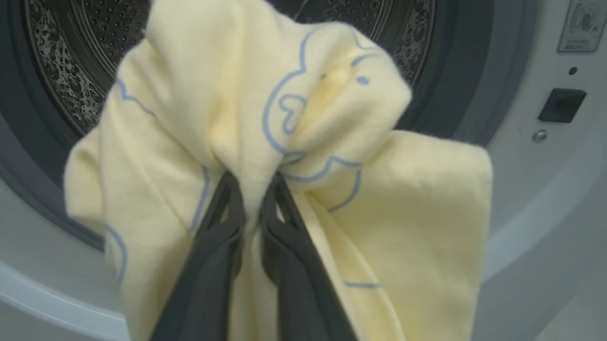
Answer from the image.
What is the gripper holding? a pale yellow cloth with blue line drawings
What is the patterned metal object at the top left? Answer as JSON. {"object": "washing machine drum"}
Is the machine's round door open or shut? open
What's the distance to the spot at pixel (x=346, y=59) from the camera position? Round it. 11 cm
